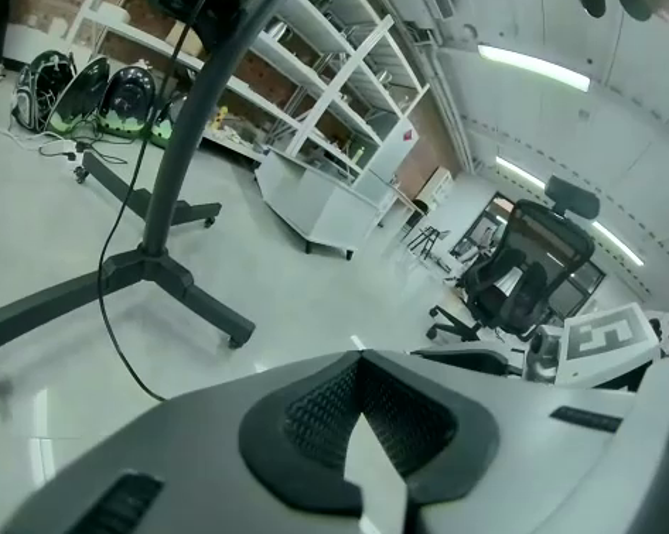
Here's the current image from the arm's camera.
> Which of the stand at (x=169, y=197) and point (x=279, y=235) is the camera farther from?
point (x=279, y=235)
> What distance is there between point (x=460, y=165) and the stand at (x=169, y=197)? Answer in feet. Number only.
21.1
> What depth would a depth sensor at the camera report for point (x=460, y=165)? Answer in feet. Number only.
15.9
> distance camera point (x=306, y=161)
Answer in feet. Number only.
8.2
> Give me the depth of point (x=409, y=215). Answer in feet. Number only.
13.4
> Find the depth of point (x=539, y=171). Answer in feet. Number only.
8.9
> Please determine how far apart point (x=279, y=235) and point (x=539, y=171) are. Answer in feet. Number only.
15.5
